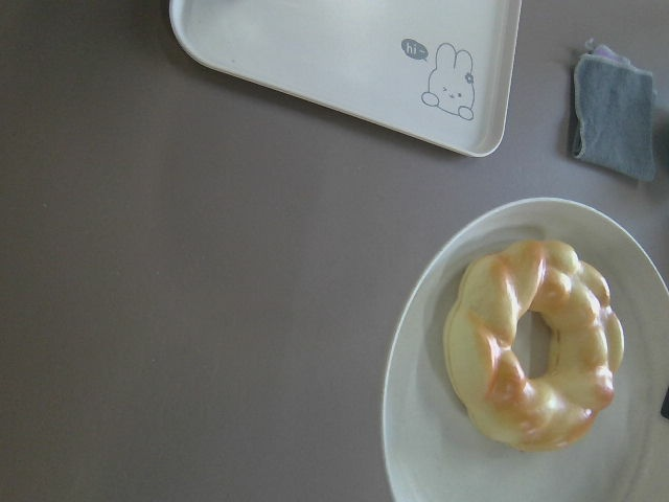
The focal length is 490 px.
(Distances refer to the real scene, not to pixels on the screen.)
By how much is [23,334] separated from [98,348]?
45mm

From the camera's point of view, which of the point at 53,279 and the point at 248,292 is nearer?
the point at 53,279

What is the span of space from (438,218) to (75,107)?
298mm

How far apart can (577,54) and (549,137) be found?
0.335 feet

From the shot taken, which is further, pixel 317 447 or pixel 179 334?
pixel 317 447

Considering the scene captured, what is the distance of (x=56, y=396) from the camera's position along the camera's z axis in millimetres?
312

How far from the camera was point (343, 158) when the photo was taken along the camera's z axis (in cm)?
40.0

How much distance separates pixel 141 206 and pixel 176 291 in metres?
0.06

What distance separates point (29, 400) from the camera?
30.6cm

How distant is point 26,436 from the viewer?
1.001 ft

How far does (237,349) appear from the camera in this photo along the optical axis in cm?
36.3

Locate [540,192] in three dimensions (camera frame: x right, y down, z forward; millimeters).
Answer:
(210, -62, 497)

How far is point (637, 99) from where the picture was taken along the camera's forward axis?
55.3 cm

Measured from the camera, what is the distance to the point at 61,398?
31.3 centimetres

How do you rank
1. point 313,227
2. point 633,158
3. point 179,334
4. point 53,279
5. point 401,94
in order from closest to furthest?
1. point 53,279
2. point 179,334
3. point 313,227
4. point 401,94
5. point 633,158

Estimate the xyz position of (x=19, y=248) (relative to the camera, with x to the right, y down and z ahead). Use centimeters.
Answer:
(-19.7, -0.3, 30.3)

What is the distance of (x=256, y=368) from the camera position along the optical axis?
0.37 m

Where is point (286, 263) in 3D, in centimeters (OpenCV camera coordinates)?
(-3.7, 0.7, 37.9)

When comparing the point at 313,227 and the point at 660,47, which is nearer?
the point at 313,227

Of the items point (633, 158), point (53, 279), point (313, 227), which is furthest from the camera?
point (633, 158)

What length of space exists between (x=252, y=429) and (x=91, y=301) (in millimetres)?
149

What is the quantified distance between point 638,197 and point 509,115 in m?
0.21

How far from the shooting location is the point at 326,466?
15.55 inches
